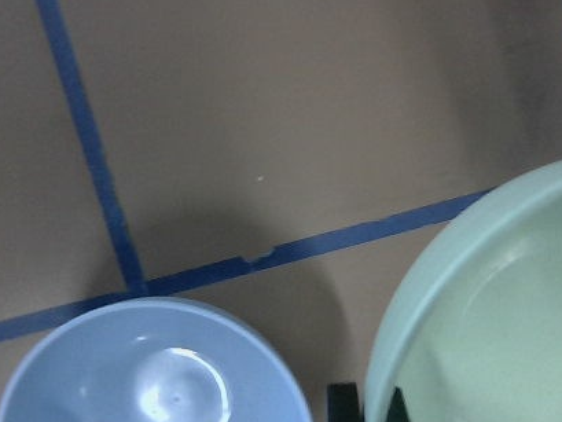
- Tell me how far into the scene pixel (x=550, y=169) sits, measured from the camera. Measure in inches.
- 6.3 in
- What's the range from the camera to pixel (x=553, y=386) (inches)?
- 7.2 in
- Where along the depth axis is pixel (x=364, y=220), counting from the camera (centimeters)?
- 31.5 cm
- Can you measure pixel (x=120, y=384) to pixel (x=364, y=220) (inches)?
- 5.8 in
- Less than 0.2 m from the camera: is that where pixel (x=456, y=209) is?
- No
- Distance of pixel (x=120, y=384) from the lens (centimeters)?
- 32.5 cm
